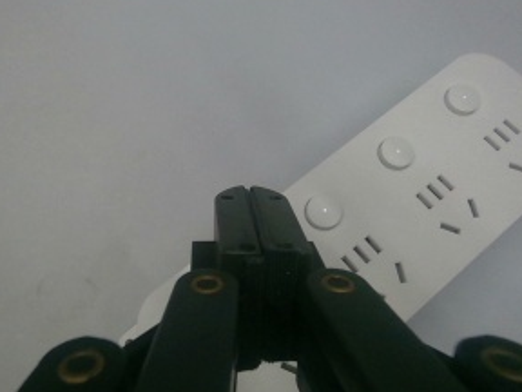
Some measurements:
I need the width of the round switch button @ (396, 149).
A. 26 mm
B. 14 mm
B
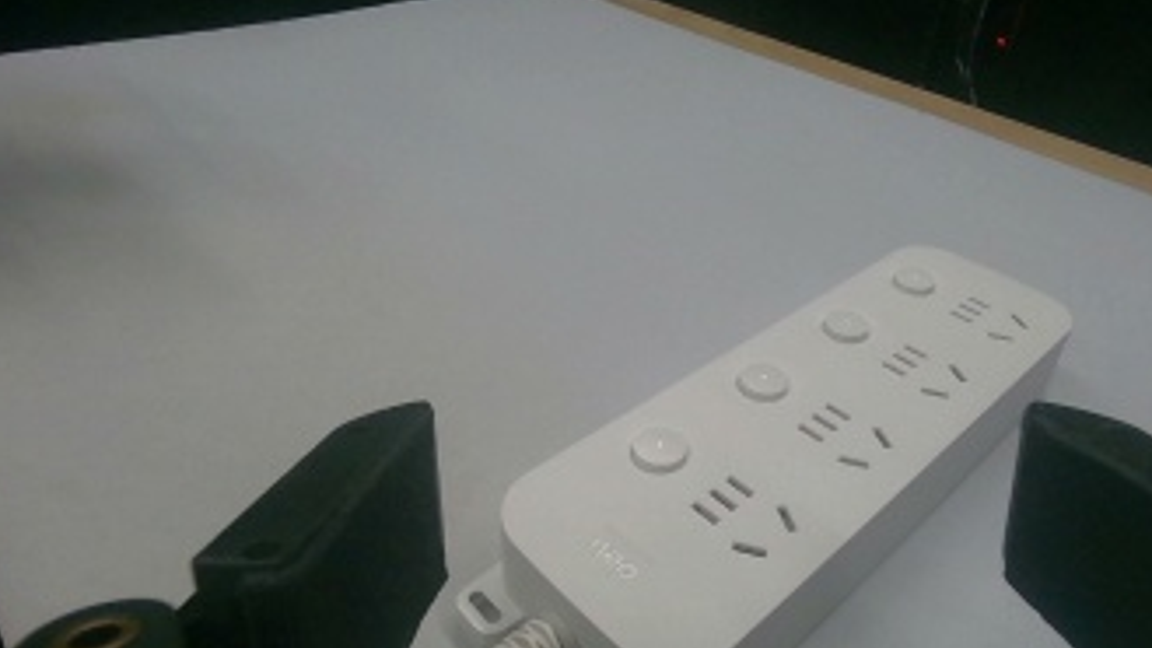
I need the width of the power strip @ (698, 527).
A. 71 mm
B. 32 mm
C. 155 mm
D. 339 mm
A
